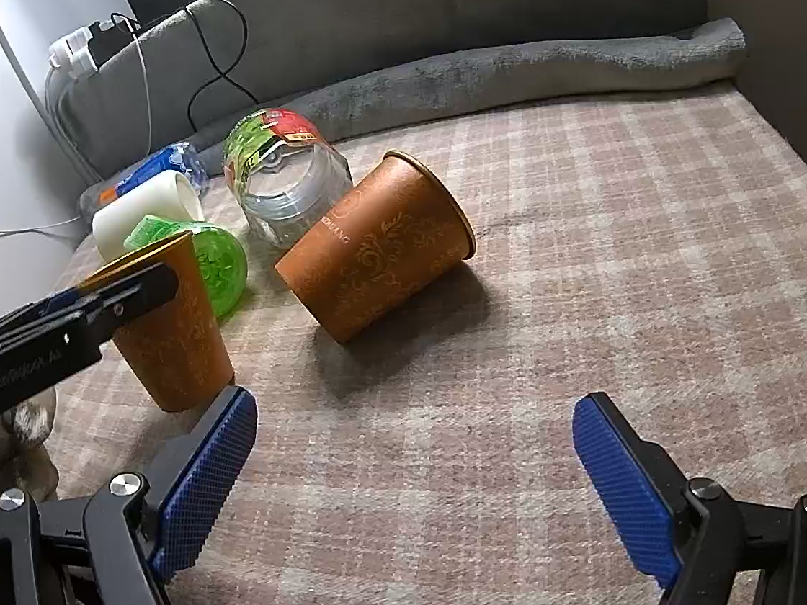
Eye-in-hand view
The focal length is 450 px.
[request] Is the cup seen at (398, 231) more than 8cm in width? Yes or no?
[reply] No.
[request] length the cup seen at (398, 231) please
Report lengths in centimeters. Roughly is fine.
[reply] Around 8cm, longest side.
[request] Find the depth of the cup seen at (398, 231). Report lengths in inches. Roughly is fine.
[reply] Maybe 8in.
